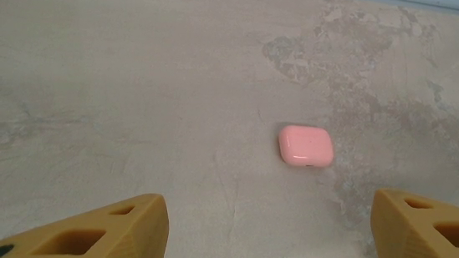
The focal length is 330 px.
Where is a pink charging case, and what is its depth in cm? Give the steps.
Position in the image: (305, 145)
Edges: (279, 145), (332, 147)
Size in pixels = sqrt((332 - 279)^2 + (147 - 145)^2) = 53 px
Real size ≈ 5.9 cm
Depth = focal length * real size / size in pixels = 330 * 5.9 / 53 = 36.7 cm
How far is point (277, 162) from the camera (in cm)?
34.4
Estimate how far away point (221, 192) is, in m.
0.31
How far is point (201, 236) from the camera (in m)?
0.28
